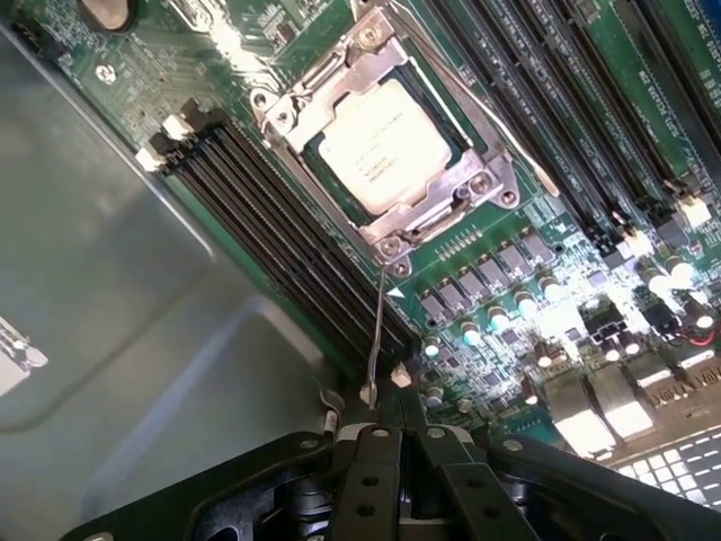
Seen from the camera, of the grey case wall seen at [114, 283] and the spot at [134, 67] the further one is the spot at [134, 67].
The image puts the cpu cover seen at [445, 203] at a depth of 18 cm.
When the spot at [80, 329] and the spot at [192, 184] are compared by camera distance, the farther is the spot at [192, 184].
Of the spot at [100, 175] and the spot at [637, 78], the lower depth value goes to the spot at [637, 78].
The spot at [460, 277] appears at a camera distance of 19 cm.
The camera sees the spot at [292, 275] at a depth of 21 cm.
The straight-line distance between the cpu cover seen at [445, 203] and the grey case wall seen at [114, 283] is 13 cm.
